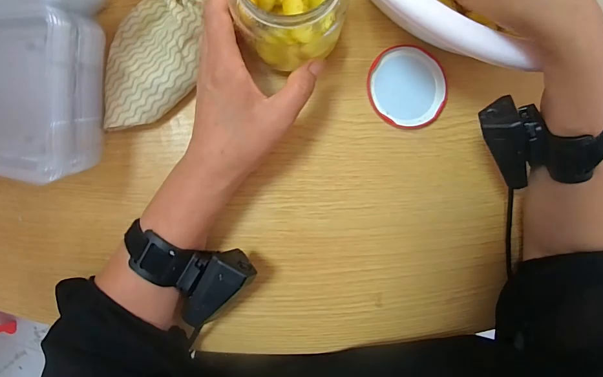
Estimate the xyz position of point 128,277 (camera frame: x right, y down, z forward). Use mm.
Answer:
(-128, 73, 281)

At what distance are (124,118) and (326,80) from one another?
177mm

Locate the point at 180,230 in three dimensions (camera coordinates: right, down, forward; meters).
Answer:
(-0.087, 0.033, 0.283)

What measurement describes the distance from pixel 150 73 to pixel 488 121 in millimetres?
264

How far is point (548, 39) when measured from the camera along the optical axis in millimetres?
177

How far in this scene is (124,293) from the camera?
27.9cm

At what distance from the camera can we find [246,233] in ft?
1.12

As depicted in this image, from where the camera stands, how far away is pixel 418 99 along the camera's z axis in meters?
0.33

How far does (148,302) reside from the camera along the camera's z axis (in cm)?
28.7

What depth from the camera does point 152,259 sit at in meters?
0.28

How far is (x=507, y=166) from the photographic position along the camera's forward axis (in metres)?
0.27

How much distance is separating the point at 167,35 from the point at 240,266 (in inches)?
7.71

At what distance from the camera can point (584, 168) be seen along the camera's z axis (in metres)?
0.22

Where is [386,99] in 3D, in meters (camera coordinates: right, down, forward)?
(0.074, -0.074, 0.331)

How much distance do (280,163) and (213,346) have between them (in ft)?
0.59

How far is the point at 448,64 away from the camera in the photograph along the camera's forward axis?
1.107 feet
